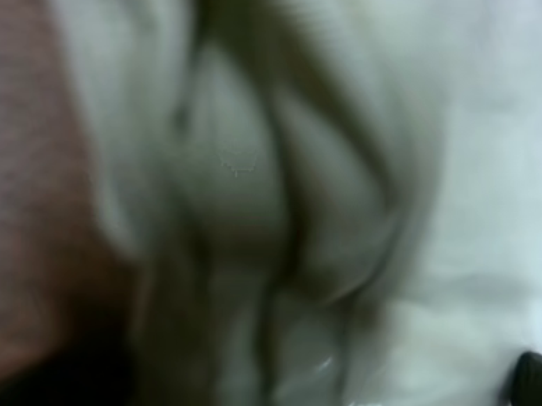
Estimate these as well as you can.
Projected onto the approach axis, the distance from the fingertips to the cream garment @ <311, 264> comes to 4.3 centimeters.
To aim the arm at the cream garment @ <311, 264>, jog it 0.5 centimeters right and 0.0 centimeters up.
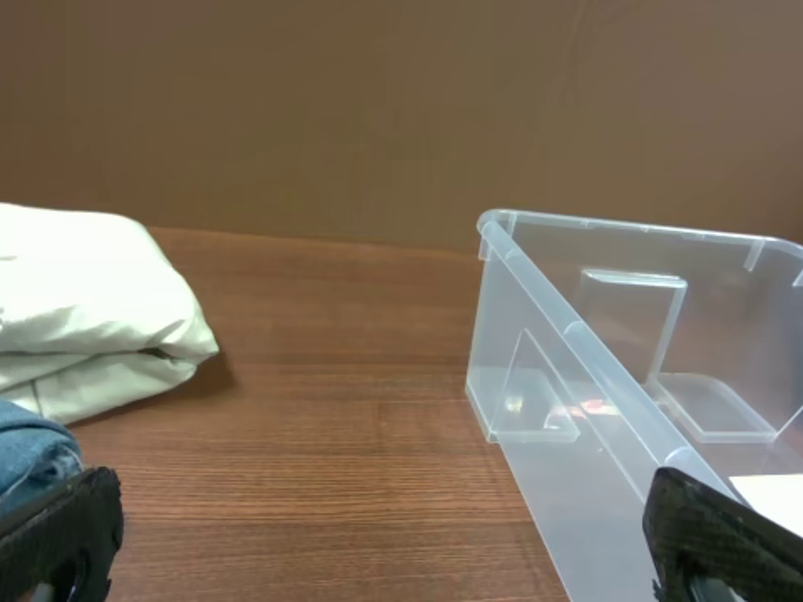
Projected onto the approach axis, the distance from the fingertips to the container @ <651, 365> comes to 31.2 centimeters.
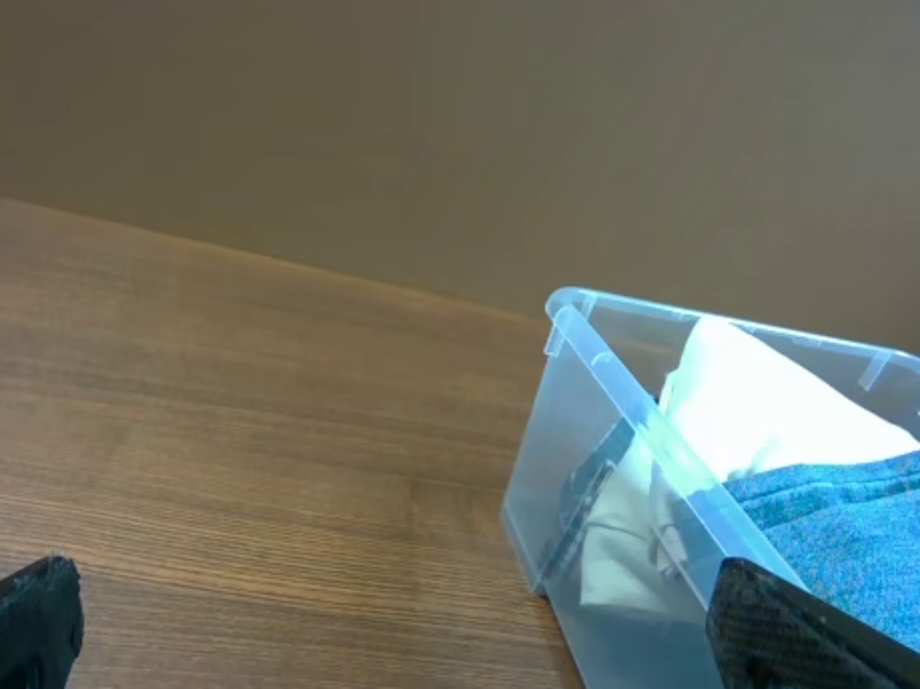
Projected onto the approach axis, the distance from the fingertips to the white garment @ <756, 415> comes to 16.6 centimeters.
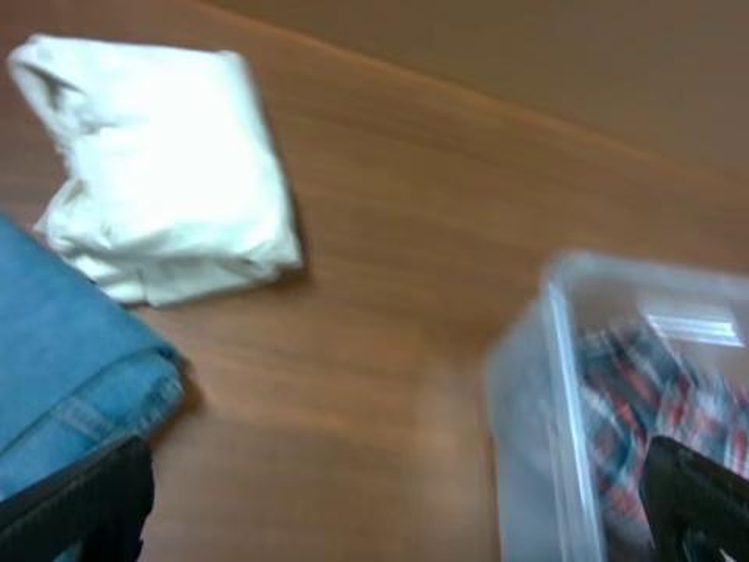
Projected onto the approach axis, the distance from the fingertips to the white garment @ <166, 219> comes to 23.1 centimeters.
